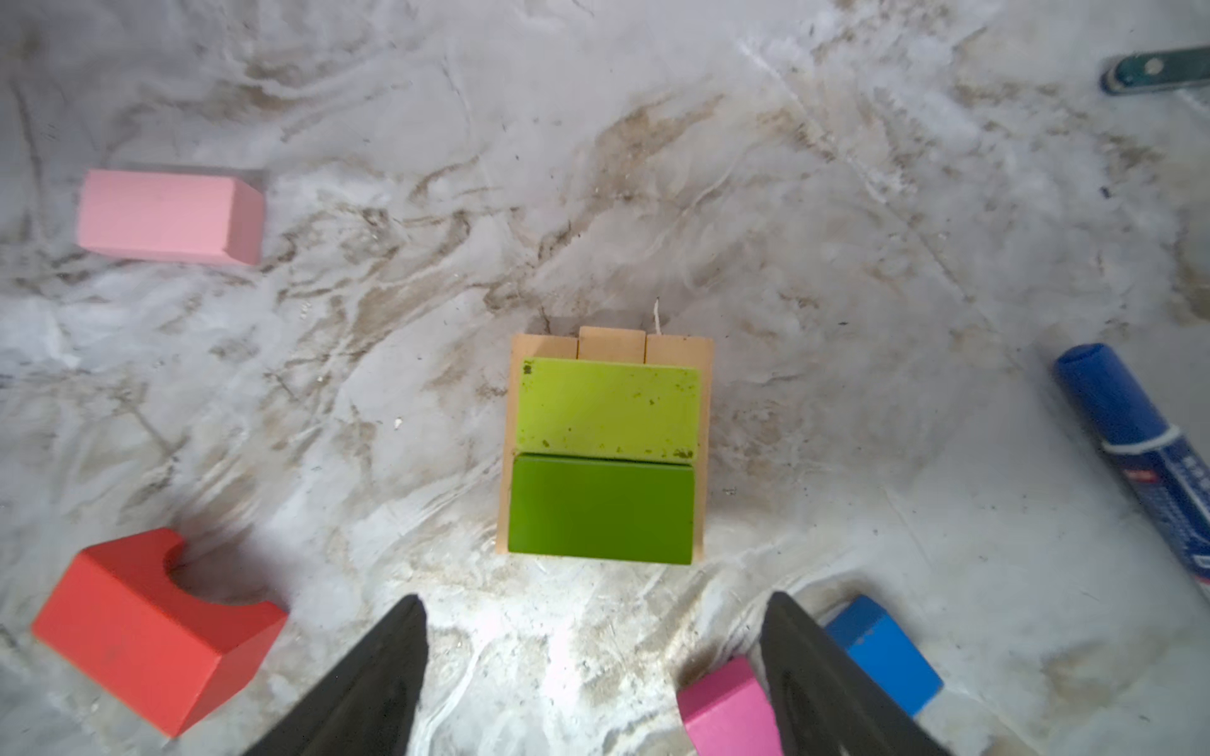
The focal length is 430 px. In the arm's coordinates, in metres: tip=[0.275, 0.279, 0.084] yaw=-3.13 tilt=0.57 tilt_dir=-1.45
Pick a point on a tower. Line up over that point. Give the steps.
Tower: at (602, 458)
Spot straight below the gripper: (599, 556)
Error right in the picture: about 0.001 m
Error up in the picture: about 0.028 m
Picture right, in the arm's axes = (cos(yaw), sin(yaw)) = (cos(-3.13), sin(-3.13)) = (-1.000, -0.012)
Picture up, in the arm's axes = (-sin(yaw), cos(yaw)) = (0.012, -1.000)
Move = error right * picture right + error up * picture up = 0.001 * (-1.000, -0.012) + 0.028 * (0.012, -1.000) = (-0.001, -0.028) m
Goal = tip + move = (0.275, 0.279) + (-0.001, -0.028) = (0.274, 0.251) m
Length of the move = sqrt((-0.001)^2 + (-0.028)^2) = 0.028 m
Lined up before the move (within 0.02 m)? 0.028 >= 0.02, so no
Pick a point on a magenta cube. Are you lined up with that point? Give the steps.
Magenta cube: at (726, 710)
Spot straight below the gripper: (599, 556)
Error right in the picture: about 0.042 m
Error up in the picture: about -0.052 m
Picture right, in the arm's axes = (cos(yaw), sin(yaw)) = (cos(-3.13), sin(-3.13)) = (-1.000, -0.012)
Picture up, in the arm's axes = (-sin(yaw), cos(yaw)) = (0.012, -1.000)
Move = error right * picture right + error up * picture up = 0.042 * (-1.000, -0.012) + (-0.052) * (0.012, -1.000) = (-0.043, 0.051) m
Goal = tip + move = (0.275, 0.279) + (-0.043, 0.051) = (0.232, 0.330) m
Length of the move = sqrt((-0.043)^2 + 0.051^2) = 0.067 m
Lined up (within 0.02 m)? 0.067 >= 0.02, so no
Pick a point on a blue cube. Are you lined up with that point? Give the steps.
Blue cube: at (884, 654)
Spot straight below the gripper: (599, 556)
Error right in the picture: about 0.097 m
Error up in the picture: about -0.035 m
Picture right, in the arm's axes = (cos(yaw), sin(yaw)) = (cos(-3.13), sin(-3.13)) = (-1.000, -0.012)
Picture up, in the arm's axes = (-sin(yaw), cos(yaw)) = (0.012, -1.000)
Move = error right * picture right + error up * picture up = 0.097 * (-1.000, -0.012) + (-0.035) * (0.012, -1.000) = (-0.097, 0.034) m
Goal = tip + move = (0.275, 0.279) + (-0.097, 0.034) = (0.178, 0.313) m
Length of the move = sqrt((-0.097)^2 + 0.034^2) = 0.103 m
Lined up (within 0.02 m)? 0.103 >= 0.02, so no
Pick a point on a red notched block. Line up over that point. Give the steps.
Red notched block: at (156, 629)
Spot straight below the gripper: (599, 556)
Error right in the picture: about -0.144 m
Error up in the picture: about -0.022 m
Picture right, in the arm's axes = (cos(yaw), sin(yaw)) = (cos(-3.13), sin(-3.13)) = (-1.000, -0.012)
Picture up, in the arm's axes = (-sin(yaw), cos(yaw)) = (0.012, -1.000)
Move = error right * picture right + error up * picture up = -0.144 * (-1.000, -0.012) + (-0.022) * (0.012, -1.000) = (0.144, 0.024) m
Goal = tip + move = (0.275, 0.279) + (0.144, 0.024) = (0.419, 0.303) m
Length of the move = sqrt(0.144^2 + 0.024^2) = 0.146 m
Lined up before the move (within 0.02 m)? 0.146 >= 0.02, so no
